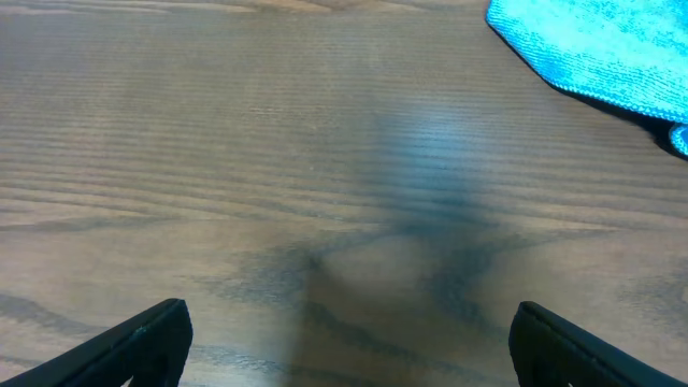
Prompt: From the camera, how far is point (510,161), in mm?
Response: 211

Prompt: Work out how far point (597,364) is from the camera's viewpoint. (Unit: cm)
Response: 6.2

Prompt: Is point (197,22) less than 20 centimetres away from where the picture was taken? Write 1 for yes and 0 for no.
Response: 0

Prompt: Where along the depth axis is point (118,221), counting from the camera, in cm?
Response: 20.7

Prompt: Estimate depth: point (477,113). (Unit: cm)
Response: 22.8

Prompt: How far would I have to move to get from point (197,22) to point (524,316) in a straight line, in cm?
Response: 30.3

